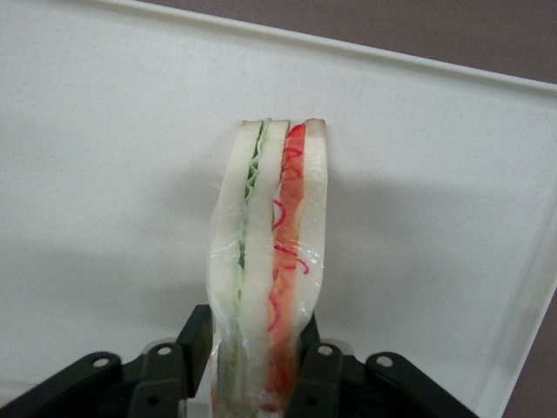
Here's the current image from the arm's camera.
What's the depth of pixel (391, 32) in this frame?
The depth is 181 mm.
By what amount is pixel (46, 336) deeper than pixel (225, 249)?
Estimated 88 mm.
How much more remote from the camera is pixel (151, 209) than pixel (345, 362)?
By about 87 mm.
